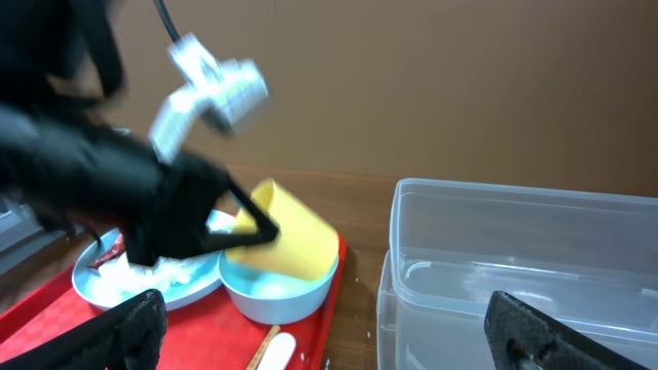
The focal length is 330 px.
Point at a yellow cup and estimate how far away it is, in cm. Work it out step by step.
Position in the image: (300, 256)
Edges: (273, 272), (303, 205)
Apparent span = √((303 - 273)² + (272 - 205)²) = 73 px
True span ≈ 6.8 cm
Distance = focal length · true span / apparent span = 330 · 6.8 / 73 = 30.7 cm
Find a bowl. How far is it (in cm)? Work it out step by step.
Position in the image: (278, 298)
Edges: (226, 287), (327, 292)
Apparent span = √((327 - 226)² + (292 - 287)²) = 101 px
True span ≈ 9.4 cm
Distance = focal length · true span / apparent span = 330 · 9.4 / 101 = 30.7 cm
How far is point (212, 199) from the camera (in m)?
0.191
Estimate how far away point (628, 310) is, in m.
0.330
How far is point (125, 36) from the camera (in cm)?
60.9
